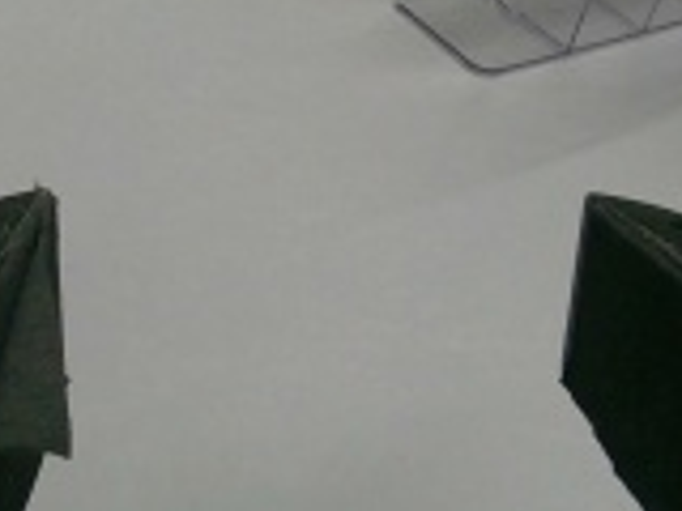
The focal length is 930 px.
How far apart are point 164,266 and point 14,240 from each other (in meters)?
0.163

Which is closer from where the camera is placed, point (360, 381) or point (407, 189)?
point (360, 381)

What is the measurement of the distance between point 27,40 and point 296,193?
0.117 metres

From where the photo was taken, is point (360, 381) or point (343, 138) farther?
point (343, 138)

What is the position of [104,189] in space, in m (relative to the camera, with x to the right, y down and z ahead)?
(-0.070, -0.019, 0.265)

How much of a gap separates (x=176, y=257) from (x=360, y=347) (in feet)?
0.182

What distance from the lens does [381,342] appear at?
24.3 cm

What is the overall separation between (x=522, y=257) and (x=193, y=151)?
103 mm

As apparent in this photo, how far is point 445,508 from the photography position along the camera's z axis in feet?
0.695

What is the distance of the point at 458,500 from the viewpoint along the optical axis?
214 mm

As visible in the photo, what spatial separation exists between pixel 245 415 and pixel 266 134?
0.110 metres

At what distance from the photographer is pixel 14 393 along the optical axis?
86 mm

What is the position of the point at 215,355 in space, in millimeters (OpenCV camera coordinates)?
(-32, 25, 230)

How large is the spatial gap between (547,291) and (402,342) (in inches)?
1.95

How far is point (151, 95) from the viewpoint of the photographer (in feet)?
0.990

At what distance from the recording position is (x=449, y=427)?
0.748 ft

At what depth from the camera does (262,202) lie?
27.3 centimetres

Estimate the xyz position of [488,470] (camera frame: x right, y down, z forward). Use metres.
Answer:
(0.033, 0.050, 0.222)

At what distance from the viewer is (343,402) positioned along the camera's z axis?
0.227 m

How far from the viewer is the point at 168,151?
0.928ft
